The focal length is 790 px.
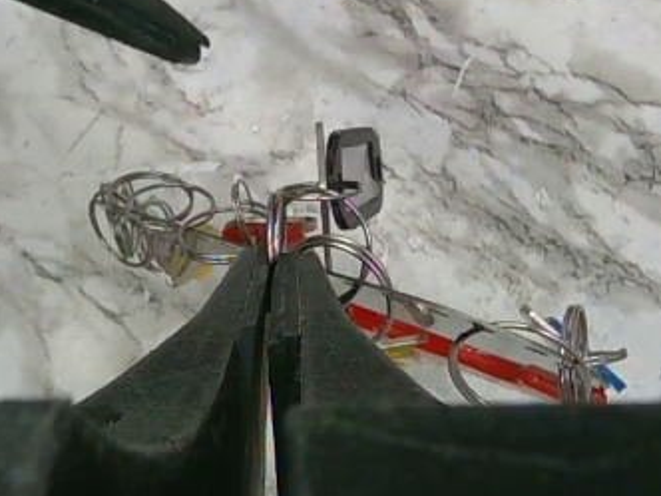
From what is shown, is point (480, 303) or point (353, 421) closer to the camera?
point (353, 421)

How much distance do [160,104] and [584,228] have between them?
23.8 centimetres

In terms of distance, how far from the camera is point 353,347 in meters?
0.096

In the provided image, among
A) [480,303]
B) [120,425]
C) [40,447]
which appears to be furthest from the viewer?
[480,303]

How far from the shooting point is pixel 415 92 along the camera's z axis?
0.419 metres

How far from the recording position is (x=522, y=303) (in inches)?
15.31

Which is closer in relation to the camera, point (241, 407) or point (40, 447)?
point (40, 447)

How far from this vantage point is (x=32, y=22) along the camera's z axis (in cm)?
46.3

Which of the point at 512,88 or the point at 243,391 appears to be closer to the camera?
the point at 243,391

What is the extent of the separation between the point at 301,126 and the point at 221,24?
8.1 centimetres

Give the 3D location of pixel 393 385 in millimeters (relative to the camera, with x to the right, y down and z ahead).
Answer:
(7, 14, 85)

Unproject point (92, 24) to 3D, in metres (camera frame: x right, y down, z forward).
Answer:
(-0.048, -0.045, 0.153)

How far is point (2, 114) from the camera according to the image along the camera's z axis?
451mm

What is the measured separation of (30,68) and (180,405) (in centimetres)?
43.0

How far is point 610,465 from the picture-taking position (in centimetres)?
3.4

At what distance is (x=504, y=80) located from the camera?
0.414 metres

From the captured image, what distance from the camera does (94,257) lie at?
16.70 inches

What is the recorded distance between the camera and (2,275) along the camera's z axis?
1.409ft

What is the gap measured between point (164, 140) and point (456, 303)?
0.183m

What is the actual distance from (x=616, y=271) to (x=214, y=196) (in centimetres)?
20.8

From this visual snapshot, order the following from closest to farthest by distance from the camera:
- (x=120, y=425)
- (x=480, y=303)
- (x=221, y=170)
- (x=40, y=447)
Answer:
(x=40, y=447) → (x=120, y=425) → (x=480, y=303) → (x=221, y=170)

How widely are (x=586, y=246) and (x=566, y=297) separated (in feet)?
0.091

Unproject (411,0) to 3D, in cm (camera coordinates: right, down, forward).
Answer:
(4.5, -13.9, 43.1)
